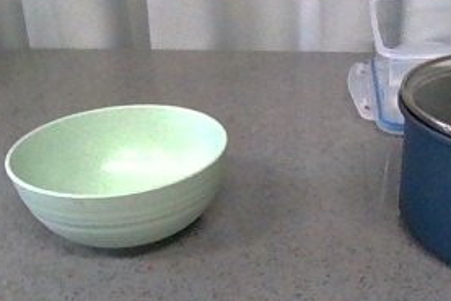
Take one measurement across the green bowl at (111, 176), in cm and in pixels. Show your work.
Physical span ≈ 11.5 cm
Opposite edges: (15, 186), (221, 167)
Apparent span = √((221 − 15)² + (186 − 167)²) = 207 px
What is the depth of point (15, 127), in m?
0.573
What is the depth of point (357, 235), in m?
0.420
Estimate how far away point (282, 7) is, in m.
0.759
